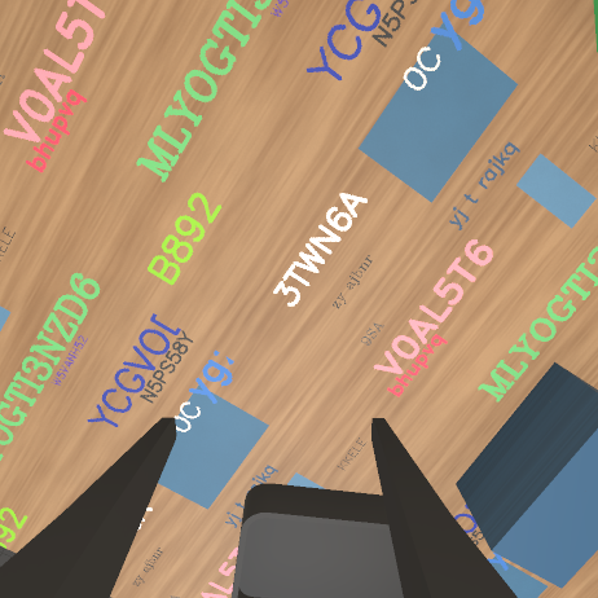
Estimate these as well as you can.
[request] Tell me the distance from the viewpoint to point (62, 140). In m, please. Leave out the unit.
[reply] 0.222
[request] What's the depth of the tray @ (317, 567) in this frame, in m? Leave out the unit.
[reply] 0.287
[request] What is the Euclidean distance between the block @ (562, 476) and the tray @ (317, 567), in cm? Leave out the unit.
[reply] 15.5
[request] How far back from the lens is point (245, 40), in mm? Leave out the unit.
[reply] 212
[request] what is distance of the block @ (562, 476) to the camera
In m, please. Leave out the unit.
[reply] 0.217
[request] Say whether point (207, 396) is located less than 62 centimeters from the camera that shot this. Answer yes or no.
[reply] Yes.
